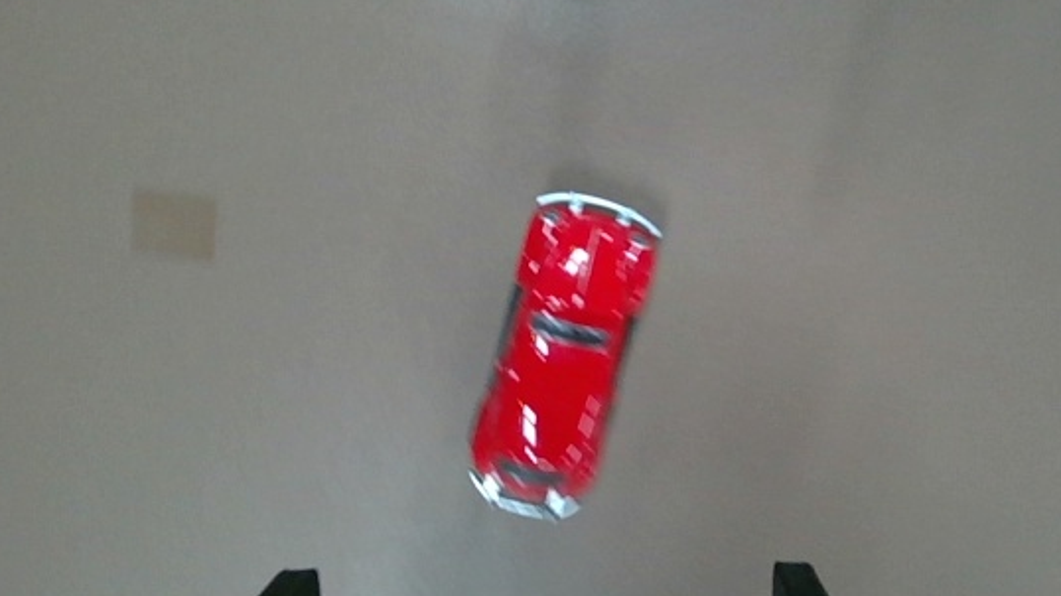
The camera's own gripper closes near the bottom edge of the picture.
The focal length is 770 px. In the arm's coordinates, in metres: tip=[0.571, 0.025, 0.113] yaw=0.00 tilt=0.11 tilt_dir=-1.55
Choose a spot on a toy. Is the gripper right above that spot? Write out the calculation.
Toy: at (565, 358)
Going straight down, the gripper lands at: (568, 420)
Gap right in the image ≈ 0.000 m
Gap up in the image ≈ 0.022 m
Image right, in the arm's axes = (cos(yaw), sin(yaw)) = (cos(0.00), sin(0.00)) = (1.000, 0.000)
Image up, in the arm's axes = (-sin(yaw), cos(yaw)) = (0.000, 1.000)
Move = gap right × image right + gap up × image up = 0.000 × (1.000, 0.000) + 0.022 × (0.000, 1.000) = (0.000, 0.022) m
New position = tip + move = (0.571, 0.025) + (0.000, 0.022) = (0.571, 0.047) m
Length of the move = √(0.000² + 0.022²) = 0.022 m
Lined up (within 0.02 m)? 0.022 ≥ 0.02, so no
